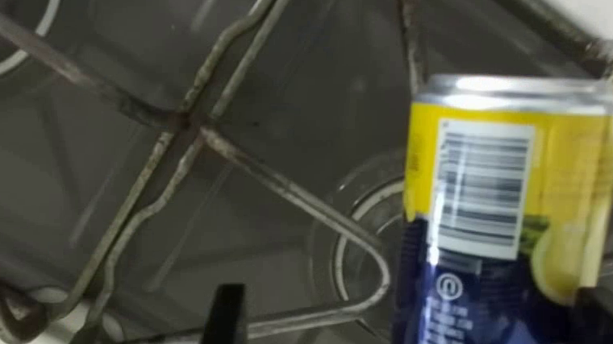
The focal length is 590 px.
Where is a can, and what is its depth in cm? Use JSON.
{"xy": [515, 149], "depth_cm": 14.6}
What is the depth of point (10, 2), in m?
0.22
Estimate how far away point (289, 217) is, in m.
0.25
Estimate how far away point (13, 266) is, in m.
0.26
